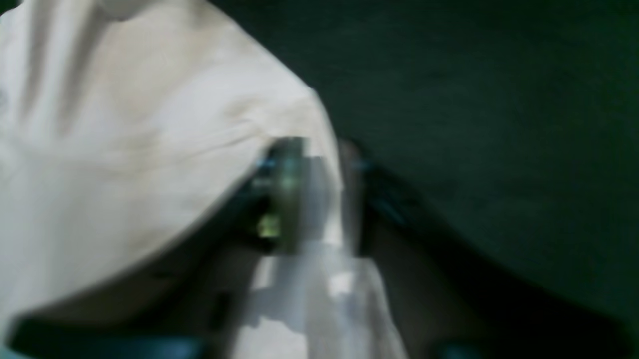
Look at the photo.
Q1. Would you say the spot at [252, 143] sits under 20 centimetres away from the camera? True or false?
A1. true

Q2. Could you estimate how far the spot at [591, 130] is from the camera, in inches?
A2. around 5.3 inches

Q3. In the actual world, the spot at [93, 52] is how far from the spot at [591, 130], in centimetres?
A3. around 26.0 centimetres

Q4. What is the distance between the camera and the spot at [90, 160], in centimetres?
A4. around 14.2 centimetres

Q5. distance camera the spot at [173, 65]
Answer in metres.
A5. around 0.139 metres

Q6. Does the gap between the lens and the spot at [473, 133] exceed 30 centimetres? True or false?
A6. false

